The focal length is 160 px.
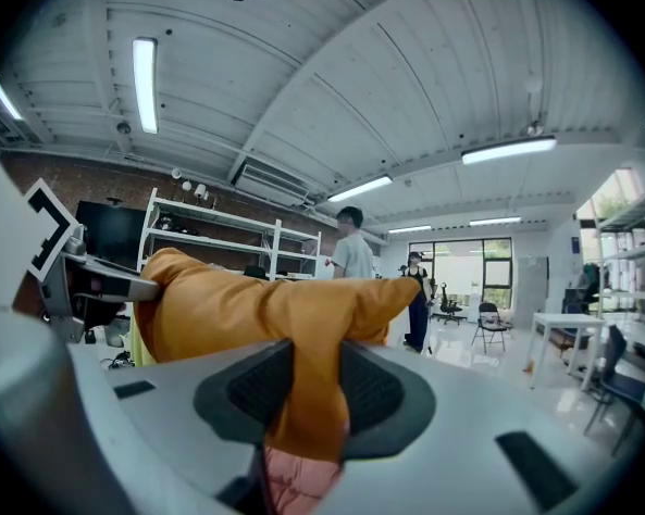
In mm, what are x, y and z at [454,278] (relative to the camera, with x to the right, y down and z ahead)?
(3848, 620, 4065)

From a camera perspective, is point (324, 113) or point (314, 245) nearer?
point (324, 113)

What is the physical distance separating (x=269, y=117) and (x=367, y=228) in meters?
4.033

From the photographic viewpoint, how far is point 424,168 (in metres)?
1.948

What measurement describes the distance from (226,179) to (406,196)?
358.3 cm

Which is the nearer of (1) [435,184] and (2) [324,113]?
(2) [324,113]

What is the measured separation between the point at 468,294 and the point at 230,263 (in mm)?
5935

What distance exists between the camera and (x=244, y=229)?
113.72 inches

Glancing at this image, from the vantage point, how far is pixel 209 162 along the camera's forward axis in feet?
7.384

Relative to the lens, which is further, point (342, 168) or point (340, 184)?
point (340, 184)

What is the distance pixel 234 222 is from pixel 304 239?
1.504 meters

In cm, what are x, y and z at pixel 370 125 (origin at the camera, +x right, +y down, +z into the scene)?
(57.1, -155.8, 159.4)

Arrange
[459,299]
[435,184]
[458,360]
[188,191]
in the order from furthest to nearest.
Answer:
[459,299], [435,184], [188,191], [458,360]

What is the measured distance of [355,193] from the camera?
2603 millimetres

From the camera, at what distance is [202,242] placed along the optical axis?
2.158 meters

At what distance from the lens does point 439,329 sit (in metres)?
3.222

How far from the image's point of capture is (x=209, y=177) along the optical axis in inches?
91.51

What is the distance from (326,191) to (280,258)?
1.651 metres

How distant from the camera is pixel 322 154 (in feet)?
7.309

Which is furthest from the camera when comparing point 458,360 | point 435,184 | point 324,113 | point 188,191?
point 435,184

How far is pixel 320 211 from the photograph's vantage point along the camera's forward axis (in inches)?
163.19

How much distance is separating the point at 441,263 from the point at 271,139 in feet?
17.275

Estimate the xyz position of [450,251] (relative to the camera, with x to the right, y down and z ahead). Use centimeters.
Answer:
(381.9, -17.6, 419.3)
